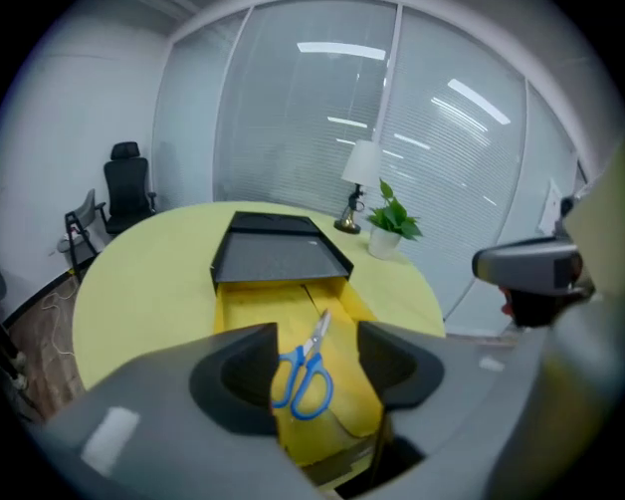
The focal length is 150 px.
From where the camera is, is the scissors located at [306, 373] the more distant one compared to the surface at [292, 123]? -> nope
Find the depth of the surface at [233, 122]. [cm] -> 77.3 cm, roughly.
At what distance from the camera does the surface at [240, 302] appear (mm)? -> Depth: 211 mm.
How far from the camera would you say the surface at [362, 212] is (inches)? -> 34.1 in or so.
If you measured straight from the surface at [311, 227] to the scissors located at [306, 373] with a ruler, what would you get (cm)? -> Around 29.4 cm, point to point.
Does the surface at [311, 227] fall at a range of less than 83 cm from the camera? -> yep
